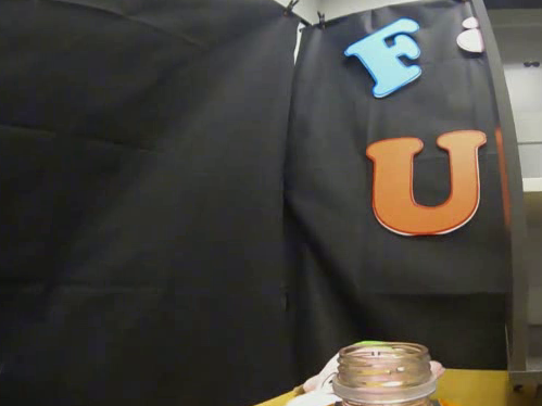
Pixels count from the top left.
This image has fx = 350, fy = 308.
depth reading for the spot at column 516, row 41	515mm
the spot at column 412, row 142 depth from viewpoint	787mm
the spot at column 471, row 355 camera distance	567mm
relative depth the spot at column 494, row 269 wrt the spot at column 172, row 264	-199mm
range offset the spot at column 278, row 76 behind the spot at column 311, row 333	166mm
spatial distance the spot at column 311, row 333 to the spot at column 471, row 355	417mm
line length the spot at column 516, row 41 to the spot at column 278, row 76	670mm
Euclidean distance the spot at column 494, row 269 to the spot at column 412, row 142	401mm
